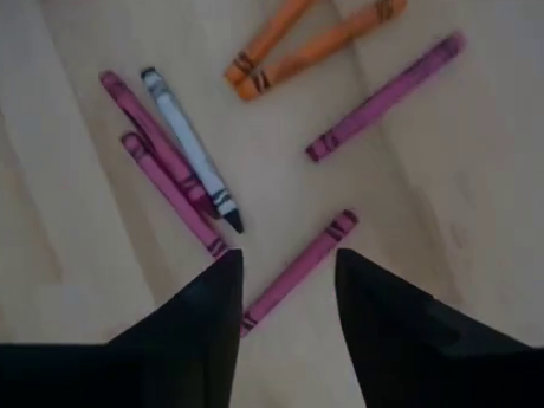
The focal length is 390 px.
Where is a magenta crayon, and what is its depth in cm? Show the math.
Pixel: (451, 46)
Opposite edges: (311, 157), (464, 37)
Size in the image = sqrt((464 - 311)^2 + (157 - 37)^2) = 194 px
Physical size ≈ 8.0 cm
Distance from the camera = focal length * physical size / size in the image = 390 * 8.0 / 194 = 16.1 cm
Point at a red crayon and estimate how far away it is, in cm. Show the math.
Pixel: (156, 141)
Opposite edges: (104, 71), (214, 218)
Size in the image = sqrt((214 - 104)^2 + (218 - 71)^2) = 184 px
Physical size ≈ 9.3 cm
Distance from the camera = focal length * physical size / size in the image = 390 * 9.3 / 184 = 19.7 cm
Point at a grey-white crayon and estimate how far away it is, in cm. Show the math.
Pixel: (161, 94)
Opposite edges: (147, 68), (240, 232)
Size in the image = sqrt((240 - 147)^2 + (232 - 68)^2) = 189 px
Physical size ≈ 9.1 cm
Distance from the camera = focal length * physical size / size in the image = 390 * 9.1 / 189 = 18.8 cm
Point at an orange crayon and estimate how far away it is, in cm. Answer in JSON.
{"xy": [384, 10], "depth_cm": 16.3}
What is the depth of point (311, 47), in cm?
17.0
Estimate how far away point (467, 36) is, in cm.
16.1
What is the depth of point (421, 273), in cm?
17.2
